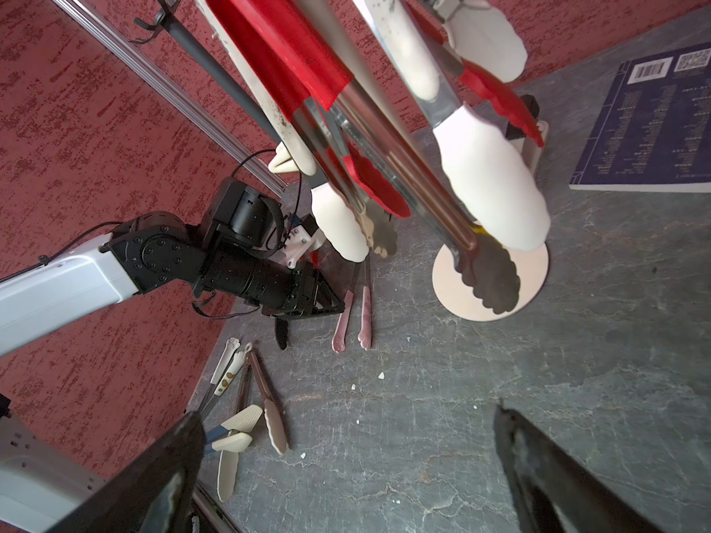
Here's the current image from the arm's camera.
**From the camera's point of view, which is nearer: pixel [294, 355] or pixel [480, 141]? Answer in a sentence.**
It's pixel [480, 141].

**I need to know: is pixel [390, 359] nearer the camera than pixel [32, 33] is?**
Yes.

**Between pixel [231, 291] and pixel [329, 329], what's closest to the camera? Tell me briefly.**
Pixel [231, 291], it seems.

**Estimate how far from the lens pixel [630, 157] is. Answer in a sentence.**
Pixel [630, 157] sits about 13.2 inches away.

